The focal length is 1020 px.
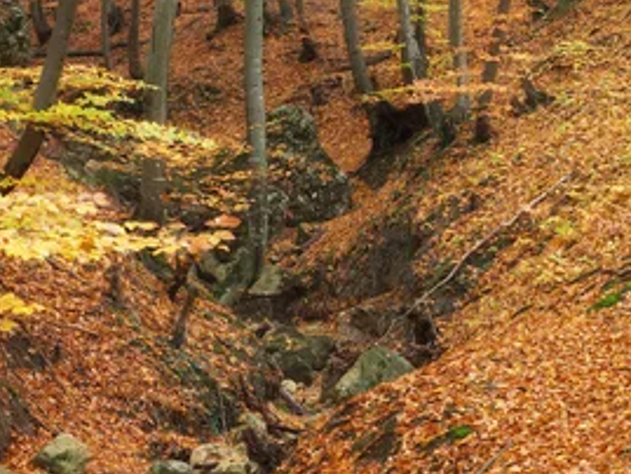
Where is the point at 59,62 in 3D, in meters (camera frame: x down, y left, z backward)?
(-2.05, 2.99, -11.66)

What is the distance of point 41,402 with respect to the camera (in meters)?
12.1

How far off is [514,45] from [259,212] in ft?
28.1

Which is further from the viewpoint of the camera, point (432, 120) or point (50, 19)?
point (50, 19)

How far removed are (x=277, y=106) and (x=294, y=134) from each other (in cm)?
294

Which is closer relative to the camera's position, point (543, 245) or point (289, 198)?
point (543, 245)

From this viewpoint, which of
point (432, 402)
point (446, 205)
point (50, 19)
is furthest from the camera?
point (50, 19)

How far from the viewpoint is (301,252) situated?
2136 centimetres

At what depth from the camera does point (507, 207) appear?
673 inches

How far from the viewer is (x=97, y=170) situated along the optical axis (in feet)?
63.9

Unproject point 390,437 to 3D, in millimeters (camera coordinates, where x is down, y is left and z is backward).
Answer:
(2158, -790, -11122)

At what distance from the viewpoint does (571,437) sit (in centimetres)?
933

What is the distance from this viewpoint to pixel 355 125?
26053 mm

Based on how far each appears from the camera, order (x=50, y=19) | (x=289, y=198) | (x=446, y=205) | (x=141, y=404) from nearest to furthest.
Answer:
1. (x=141, y=404)
2. (x=446, y=205)
3. (x=289, y=198)
4. (x=50, y=19)

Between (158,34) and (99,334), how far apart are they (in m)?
4.79

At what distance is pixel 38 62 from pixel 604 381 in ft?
63.0

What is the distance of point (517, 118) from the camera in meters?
20.7

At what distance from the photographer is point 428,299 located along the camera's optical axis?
15.9 m

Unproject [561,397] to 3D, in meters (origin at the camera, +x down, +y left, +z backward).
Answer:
(1.55, -2.34, -10.19)

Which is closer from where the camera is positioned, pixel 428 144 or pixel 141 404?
pixel 141 404

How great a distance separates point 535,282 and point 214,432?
15.6 feet

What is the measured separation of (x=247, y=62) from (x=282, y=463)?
27.8 ft

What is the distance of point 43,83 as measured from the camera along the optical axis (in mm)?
11686
